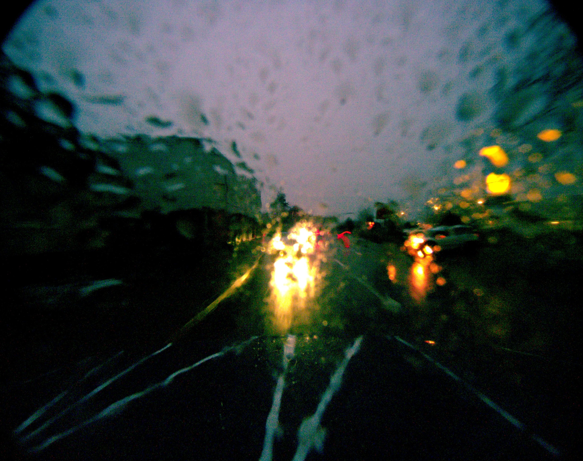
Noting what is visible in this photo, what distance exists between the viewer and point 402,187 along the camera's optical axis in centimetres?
1922

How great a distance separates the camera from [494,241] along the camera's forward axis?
16.0 m

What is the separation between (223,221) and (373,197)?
15.0 meters

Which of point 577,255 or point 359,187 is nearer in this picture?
point 577,255

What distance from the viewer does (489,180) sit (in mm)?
16249

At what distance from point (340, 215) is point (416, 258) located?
149 feet

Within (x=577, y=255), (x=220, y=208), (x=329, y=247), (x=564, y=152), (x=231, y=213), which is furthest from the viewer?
(x=329, y=247)

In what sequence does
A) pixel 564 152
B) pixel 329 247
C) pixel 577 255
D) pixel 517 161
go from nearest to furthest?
pixel 517 161, pixel 577 255, pixel 564 152, pixel 329 247

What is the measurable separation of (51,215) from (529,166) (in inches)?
571

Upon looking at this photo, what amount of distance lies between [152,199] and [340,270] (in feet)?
49.4

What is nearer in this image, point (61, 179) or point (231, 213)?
point (61, 179)

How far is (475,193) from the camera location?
19.0 meters

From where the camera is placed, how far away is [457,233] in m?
12.1

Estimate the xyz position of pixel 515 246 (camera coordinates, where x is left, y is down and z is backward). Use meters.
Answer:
(-16.25, 0.96, -14.90)

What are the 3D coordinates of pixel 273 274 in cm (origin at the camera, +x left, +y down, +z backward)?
(74, 162, -805)

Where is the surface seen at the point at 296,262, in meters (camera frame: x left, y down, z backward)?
(-0.25, 1.93, -13.32)

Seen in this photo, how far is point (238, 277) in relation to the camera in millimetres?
7109

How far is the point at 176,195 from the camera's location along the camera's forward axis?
15905mm

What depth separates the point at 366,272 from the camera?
8.05m

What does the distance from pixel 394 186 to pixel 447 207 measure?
22.0 ft

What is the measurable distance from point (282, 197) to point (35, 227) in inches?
2219

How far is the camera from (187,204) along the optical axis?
16046 mm

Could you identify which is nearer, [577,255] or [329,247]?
[577,255]
